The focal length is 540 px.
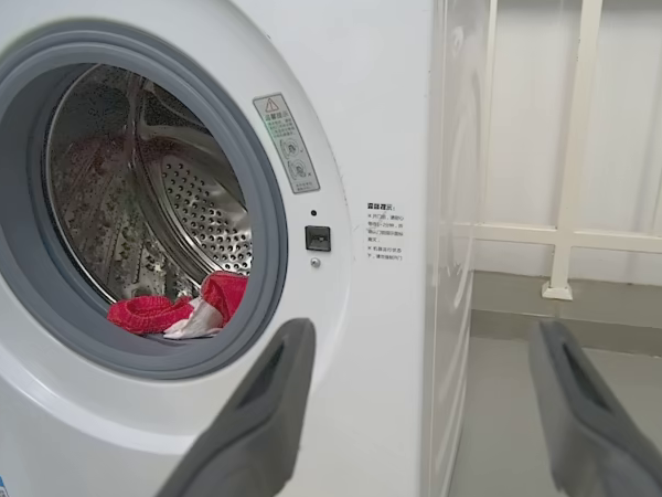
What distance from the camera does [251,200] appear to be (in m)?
0.489

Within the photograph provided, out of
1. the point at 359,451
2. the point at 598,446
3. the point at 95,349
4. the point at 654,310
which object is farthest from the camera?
the point at 654,310

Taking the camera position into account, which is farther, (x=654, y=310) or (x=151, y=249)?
(x=654, y=310)

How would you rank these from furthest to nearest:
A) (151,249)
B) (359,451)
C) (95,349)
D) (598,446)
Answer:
1. (151,249)
2. (95,349)
3. (359,451)
4. (598,446)

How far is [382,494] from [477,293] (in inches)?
36.66

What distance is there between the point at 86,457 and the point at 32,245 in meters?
0.247

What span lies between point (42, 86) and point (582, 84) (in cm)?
107.0

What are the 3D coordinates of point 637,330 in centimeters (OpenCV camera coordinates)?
(71.6, 19.1, 117.6)

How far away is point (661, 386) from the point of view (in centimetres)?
105.8

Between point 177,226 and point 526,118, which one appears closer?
point 177,226

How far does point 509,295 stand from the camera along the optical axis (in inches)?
53.61

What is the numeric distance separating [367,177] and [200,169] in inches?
22.32

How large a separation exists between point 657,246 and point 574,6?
617 millimetres

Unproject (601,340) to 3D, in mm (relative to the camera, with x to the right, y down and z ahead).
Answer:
(643, 218, 1206)

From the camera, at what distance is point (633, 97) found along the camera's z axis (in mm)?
1295

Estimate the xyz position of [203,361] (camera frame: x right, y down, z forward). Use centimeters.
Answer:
(-12.8, 11.6, 56.3)

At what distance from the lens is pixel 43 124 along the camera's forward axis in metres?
0.634

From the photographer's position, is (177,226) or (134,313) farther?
(177,226)

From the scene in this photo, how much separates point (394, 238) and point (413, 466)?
22.7 cm

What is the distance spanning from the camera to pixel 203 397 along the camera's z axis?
58.2 centimetres

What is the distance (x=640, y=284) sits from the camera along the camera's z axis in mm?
1409

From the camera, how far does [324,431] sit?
0.518 meters

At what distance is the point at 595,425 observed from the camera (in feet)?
0.241
